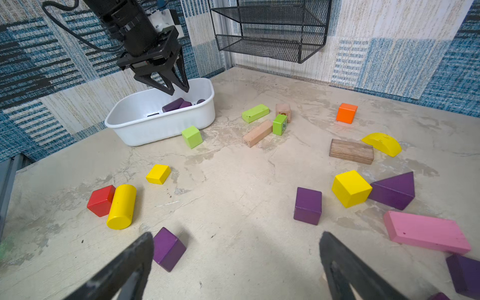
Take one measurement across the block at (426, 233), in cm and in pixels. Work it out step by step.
Real size ≈ 3.3 cm
Edge pixels: (424, 247), (429, 217)
Apparent size = √((429 − 424)² + (247 − 217)²) = 30 px
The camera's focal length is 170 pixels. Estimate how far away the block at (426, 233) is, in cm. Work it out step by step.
Distance = focal length × real size ÷ apparent size = 170 × 3.3 ÷ 30 = 18.7 cm
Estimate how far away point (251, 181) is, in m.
0.278
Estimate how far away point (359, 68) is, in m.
0.437
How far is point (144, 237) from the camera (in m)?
0.091
